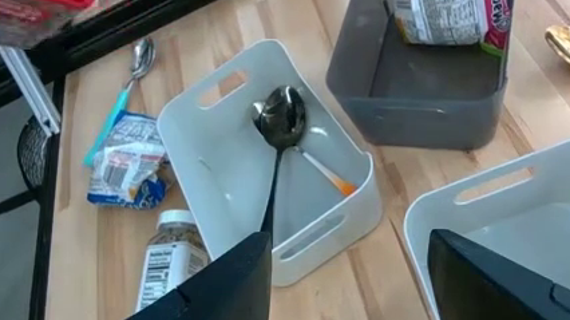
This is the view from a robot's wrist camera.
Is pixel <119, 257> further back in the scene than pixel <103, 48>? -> No.
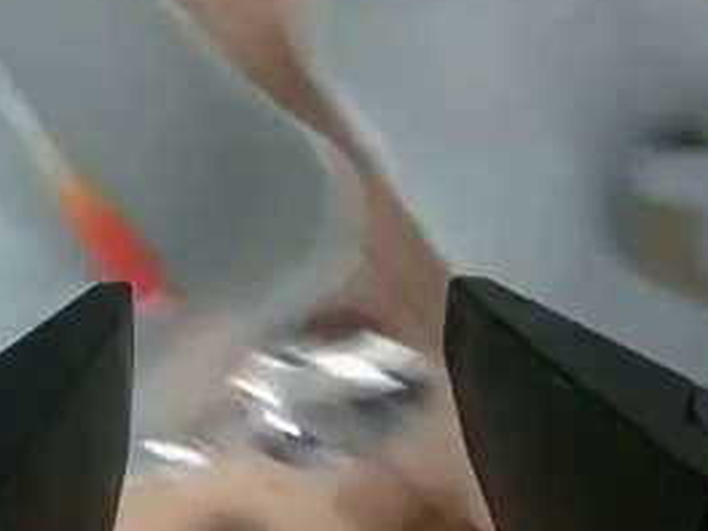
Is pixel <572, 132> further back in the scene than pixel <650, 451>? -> Yes.
